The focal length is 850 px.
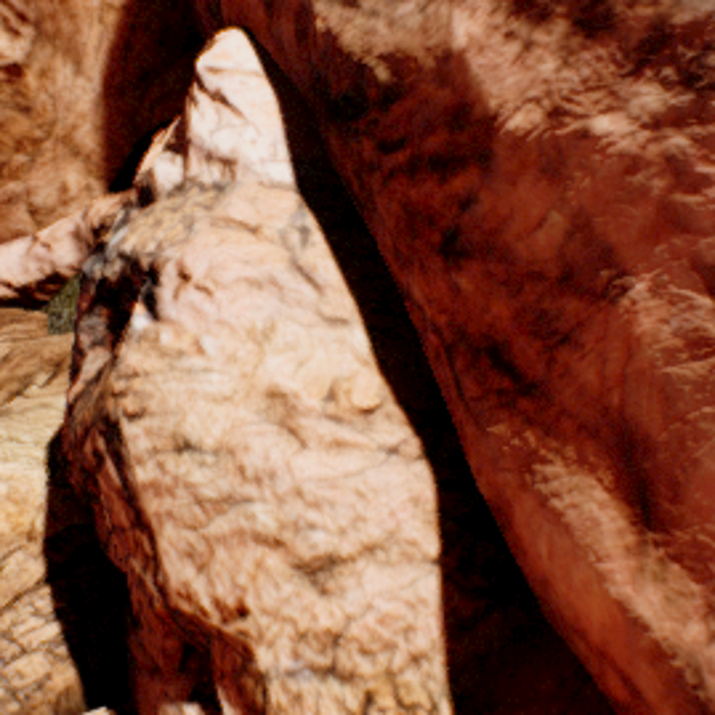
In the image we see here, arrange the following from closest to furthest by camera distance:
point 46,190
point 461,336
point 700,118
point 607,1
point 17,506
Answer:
point 700,118 < point 607,1 < point 461,336 < point 17,506 < point 46,190

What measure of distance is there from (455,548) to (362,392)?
612 millimetres

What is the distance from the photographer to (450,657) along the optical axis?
2939 millimetres

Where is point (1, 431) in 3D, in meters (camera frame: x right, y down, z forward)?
(-1.83, 0.36, 4.35)

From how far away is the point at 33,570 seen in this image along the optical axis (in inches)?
159

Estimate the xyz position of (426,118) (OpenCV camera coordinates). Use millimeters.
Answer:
(221, -784, 2697)

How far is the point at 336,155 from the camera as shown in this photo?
133 inches

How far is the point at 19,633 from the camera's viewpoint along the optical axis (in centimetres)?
387

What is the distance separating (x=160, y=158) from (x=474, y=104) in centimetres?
166

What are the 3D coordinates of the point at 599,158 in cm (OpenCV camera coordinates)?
(63, -53, 222)

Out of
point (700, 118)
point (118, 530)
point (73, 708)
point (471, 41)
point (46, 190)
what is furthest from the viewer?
point (46, 190)

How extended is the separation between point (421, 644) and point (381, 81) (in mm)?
1900

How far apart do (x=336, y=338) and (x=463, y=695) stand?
125 cm

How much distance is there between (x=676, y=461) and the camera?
2140 mm

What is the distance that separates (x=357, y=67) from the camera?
9.77ft

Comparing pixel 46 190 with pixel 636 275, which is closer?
pixel 636 275

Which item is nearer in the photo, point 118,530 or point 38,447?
point 118,530

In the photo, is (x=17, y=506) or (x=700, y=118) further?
(x=17, y=506)

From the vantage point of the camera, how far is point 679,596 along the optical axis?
2.15m

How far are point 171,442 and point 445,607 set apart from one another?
42.3 inches

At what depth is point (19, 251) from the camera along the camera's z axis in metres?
5.40

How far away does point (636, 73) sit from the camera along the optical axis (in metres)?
2.14

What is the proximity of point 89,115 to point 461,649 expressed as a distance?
3861 millimetres
